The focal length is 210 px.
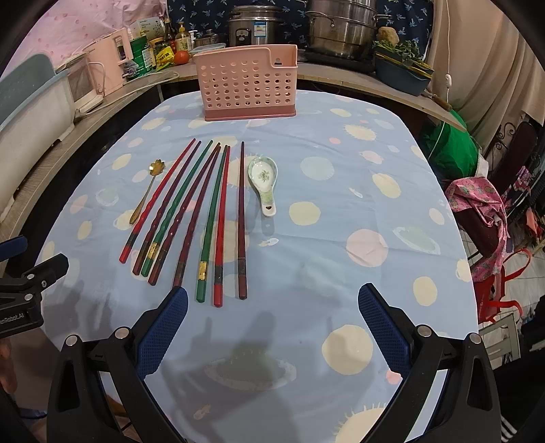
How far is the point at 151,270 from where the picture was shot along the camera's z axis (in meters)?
0.192

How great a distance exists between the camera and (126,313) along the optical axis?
16.5 cm

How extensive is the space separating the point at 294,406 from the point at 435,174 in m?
1.036

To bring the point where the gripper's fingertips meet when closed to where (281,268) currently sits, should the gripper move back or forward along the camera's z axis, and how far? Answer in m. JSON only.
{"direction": "forward", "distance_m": 0.069}

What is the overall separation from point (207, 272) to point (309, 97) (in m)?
0.467

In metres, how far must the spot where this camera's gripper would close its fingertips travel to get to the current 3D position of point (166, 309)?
0.069

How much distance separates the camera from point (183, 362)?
0.145m

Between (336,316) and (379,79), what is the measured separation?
2.720ft

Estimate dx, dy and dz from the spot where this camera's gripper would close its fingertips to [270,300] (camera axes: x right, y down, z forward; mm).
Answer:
(-4, 27, 52)

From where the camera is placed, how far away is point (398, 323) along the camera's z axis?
2.78 inches

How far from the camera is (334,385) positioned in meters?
0.136

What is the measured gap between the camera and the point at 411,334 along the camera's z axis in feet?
0.209

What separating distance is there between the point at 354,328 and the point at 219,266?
138 millimetres

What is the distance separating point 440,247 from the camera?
20.7 centimetres

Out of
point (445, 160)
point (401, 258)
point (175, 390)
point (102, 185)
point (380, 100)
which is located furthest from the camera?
point (445, 160)

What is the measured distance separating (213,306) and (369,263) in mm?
157

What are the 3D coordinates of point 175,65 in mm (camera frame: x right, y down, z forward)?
(-446, -742, 662)

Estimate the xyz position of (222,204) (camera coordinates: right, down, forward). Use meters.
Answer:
(-0.060, -0.028, 0.239)

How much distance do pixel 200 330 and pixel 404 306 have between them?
0.195 m

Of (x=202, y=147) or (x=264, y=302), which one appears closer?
(x=264, y=302)

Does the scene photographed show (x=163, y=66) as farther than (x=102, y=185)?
Yes

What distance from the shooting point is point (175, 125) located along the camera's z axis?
1.211 feet

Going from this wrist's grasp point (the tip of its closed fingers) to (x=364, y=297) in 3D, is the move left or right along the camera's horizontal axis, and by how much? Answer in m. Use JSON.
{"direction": "right", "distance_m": 0.047}

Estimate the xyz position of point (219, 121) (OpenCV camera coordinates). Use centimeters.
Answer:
(-10.7, -21.2, 36.7)

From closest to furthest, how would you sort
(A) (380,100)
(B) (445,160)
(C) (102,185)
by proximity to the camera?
(C) (102,185)
(A) (380,100)
(B) (445,160)

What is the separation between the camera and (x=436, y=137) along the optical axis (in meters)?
0.628

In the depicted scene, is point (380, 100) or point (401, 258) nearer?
point (401, 258)
